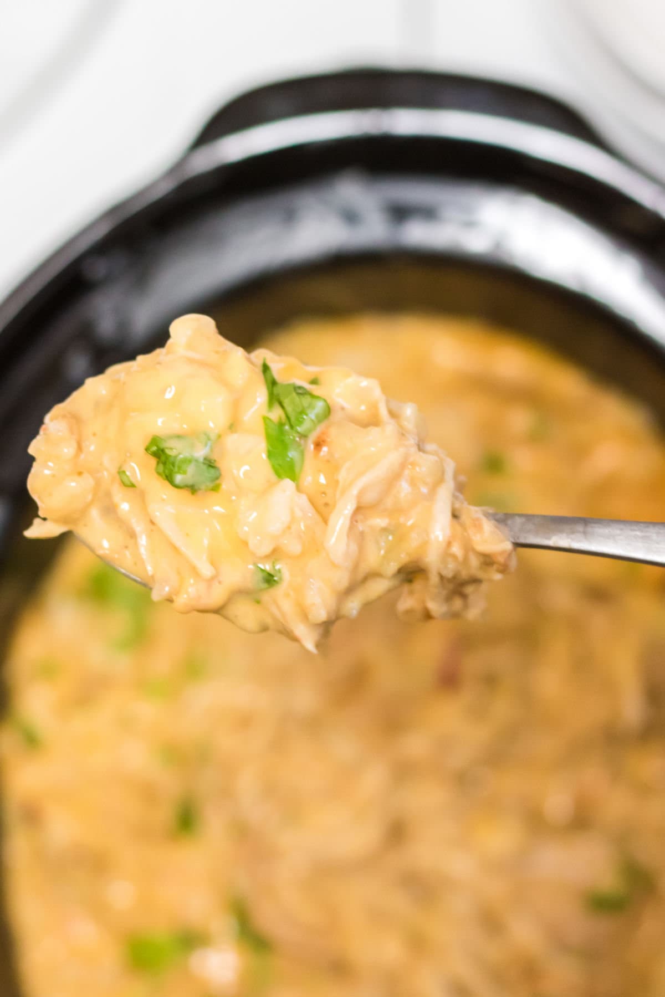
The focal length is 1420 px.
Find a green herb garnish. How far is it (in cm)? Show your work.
Location: (294, 425)
Edge pixels: (289, 478), (291, 382)
Apparent size = √((291 − 289)² + (478 − 382)²) = 96 px
Real size ≈ 1.6 cm
Distance = focal length × real size / apparent size = 1420 × 1.6 / 96 = 23.7 cm
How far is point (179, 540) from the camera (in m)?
0.235
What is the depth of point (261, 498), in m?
0.236
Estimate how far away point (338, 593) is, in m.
0.235
